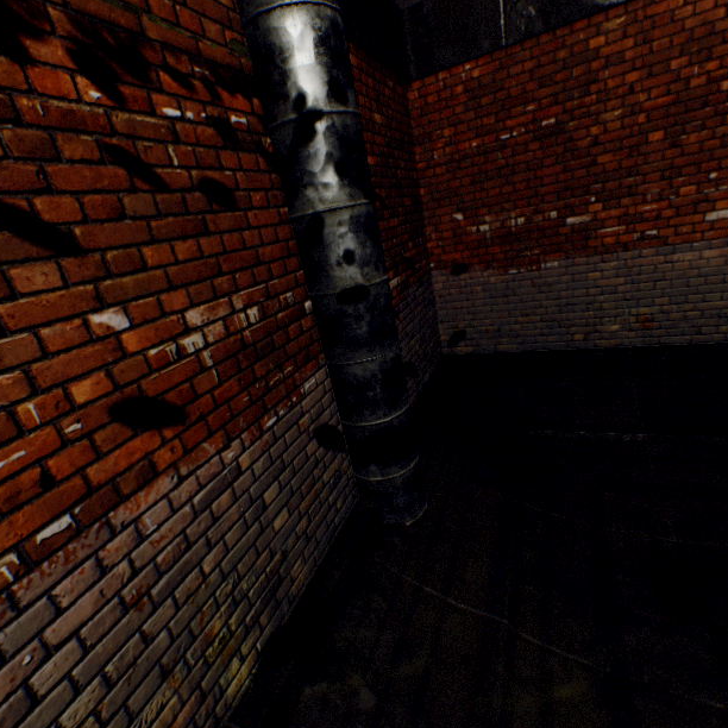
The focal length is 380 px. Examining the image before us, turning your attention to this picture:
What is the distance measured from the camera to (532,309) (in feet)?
16.9

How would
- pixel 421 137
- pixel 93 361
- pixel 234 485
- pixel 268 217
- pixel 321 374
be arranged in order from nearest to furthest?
pixel 93 361 → pixel 234 485 → pixel 268 217 → pixel 321 374 → pixel 421 137

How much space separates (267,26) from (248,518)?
2620mm

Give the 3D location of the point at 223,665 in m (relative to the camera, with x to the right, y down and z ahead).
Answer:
(-0.69, 1.48, 1.85)

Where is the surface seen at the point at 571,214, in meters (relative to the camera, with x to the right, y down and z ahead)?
(2.48, -1.78, 4.56)

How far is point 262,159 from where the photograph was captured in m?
2.24

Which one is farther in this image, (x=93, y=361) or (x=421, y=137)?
(x=421, y=137)

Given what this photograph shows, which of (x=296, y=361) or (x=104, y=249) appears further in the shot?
(x=296, y=361)

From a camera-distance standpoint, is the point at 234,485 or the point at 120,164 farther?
the point at 234,485

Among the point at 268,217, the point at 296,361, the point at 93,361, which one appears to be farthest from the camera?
the point at 296,361

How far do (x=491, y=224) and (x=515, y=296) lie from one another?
3.30ft

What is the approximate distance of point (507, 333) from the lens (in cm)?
539

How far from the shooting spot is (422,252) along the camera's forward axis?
5.09 metres

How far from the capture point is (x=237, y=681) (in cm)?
193

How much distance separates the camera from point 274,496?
2.23 m

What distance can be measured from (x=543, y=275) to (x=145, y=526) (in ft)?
16.4

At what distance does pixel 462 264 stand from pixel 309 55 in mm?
3602

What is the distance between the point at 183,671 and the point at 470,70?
5.82 m

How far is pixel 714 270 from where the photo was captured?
4233 millimetres

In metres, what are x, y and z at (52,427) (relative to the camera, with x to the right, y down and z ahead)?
(-1.03, 0.21, 1.26)

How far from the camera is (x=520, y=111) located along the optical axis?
4371 mm

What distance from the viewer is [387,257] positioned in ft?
13.0

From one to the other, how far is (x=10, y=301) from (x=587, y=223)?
5232 mm
